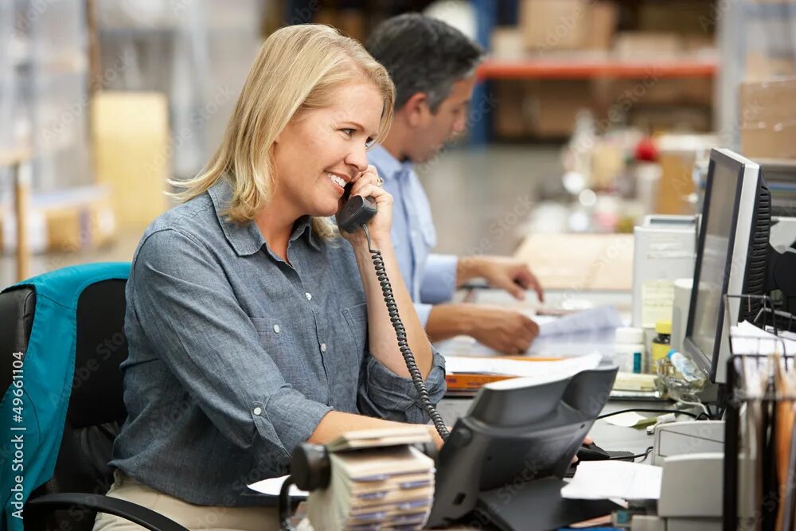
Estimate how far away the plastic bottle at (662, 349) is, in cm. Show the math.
Opposite edges: (657, 321), (655, 372)
Actual size ≈ 10.9 cm
Apparent size = sqrt((657 - 655)^2 + (372 - 321)^2) = 51 px
Focal length ≈ 2060 px
Distance from the camera = focal length * actual size / apparent size = 2060 * 10.9 / 51 = 440.3 cm
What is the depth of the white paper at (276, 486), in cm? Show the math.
Opposite edges: (249, 489), (308, 492)
Actual size ≈ 8.2 cm
Apparent size = sqrt((308 - 249)^2 + (492 - 489)^2) = 59 px
Distance from the camera = focal length * actual size / apparent size = 2060 * 8.2 / 59 = 286.3 cm
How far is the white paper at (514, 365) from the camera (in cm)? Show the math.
Opposite edges: (445, 367), (599, 363)
Actual size ≈ 33.4 cm
Apparent size = sqrt((599 - 445)^2 + (367 - 363)^2) = 154 px
Distance from the camera = focal length * actual size / apparent size = 2060 * 33.4 / 154 = 446.8 cm
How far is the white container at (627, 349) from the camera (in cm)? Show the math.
Opposite edges: (629, 326), (629, 372)
Actual size ≈ 10.2 cm
Apparent size = 372 - 326 = 46 px
Distance from the camera = focal length * actual size / apparent size = 2060 * 10.2 / 46 = 456.8 cm
